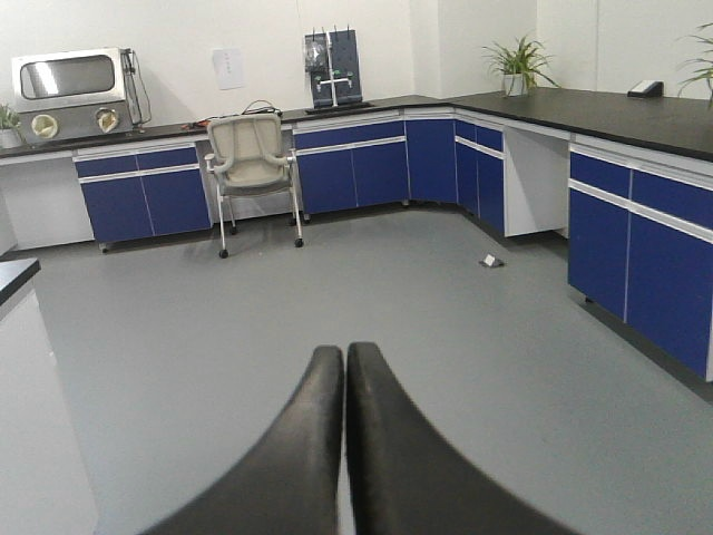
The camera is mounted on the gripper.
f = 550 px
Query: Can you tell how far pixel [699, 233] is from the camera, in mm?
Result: approximately 1560 millimetres
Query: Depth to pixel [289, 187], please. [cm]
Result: approximately 350.9 centimetres
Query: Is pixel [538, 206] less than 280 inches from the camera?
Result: yes
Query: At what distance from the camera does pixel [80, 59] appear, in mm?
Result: approximately 3636 millimetres
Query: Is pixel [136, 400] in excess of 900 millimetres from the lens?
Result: yes
